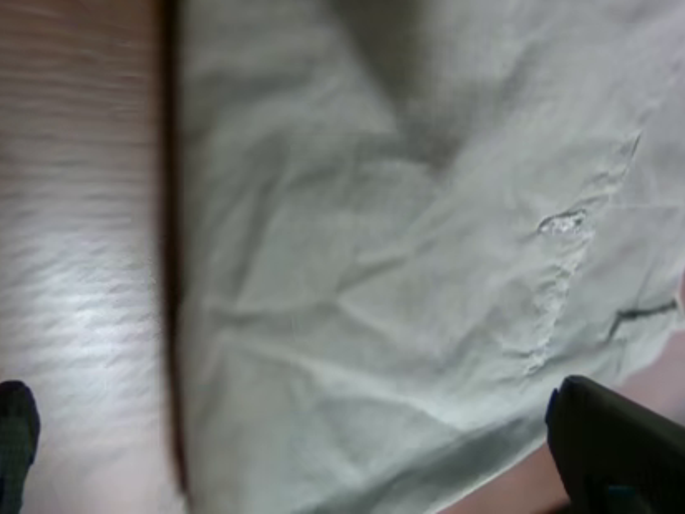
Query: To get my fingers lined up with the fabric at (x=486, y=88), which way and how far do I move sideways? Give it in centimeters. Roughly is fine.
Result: right: 6
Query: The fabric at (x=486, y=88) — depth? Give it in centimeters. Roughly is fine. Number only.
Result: 17
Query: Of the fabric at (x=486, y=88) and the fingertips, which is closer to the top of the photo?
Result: the fabric at (x=486, y=88)
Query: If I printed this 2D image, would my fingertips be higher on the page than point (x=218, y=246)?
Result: no
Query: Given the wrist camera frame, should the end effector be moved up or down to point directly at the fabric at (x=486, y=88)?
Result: up
